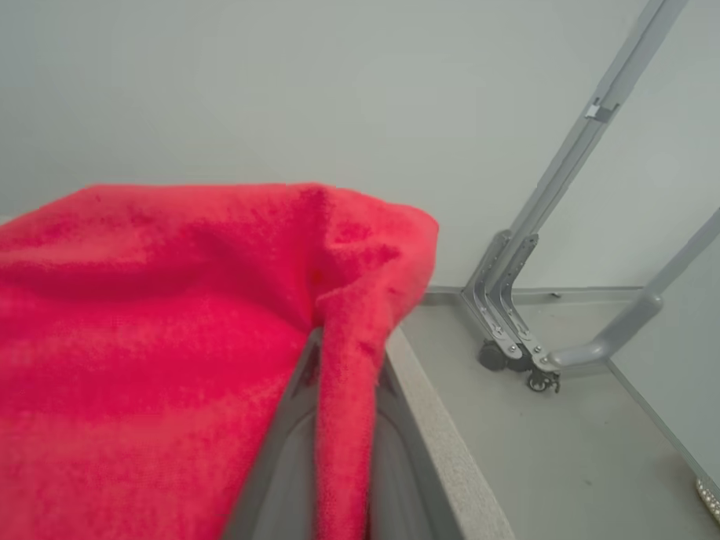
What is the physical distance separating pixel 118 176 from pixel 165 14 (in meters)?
0.217

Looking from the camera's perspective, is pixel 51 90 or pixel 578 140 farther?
pixel 578 140

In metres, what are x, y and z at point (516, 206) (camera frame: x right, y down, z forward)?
(0.292, -0.119, 0.760)

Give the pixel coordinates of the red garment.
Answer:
[69, 363]

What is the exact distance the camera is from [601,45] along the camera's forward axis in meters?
0.616

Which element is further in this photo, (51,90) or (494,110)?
(494,110)

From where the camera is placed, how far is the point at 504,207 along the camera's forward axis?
75.5 centimetres

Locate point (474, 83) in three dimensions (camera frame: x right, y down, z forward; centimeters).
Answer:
(16.6, -27.3, 59.9)

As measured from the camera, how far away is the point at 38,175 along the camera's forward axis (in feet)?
1.642

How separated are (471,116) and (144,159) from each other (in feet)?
1.608

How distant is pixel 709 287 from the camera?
1.901 ft

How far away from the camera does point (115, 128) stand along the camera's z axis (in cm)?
50.0

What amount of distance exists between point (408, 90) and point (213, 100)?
274mm

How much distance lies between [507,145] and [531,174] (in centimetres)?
8.7

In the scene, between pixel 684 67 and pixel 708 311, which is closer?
pixel 708 311

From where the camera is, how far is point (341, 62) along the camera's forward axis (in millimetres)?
541

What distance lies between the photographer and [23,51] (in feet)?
1.393

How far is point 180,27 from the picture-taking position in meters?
0.463
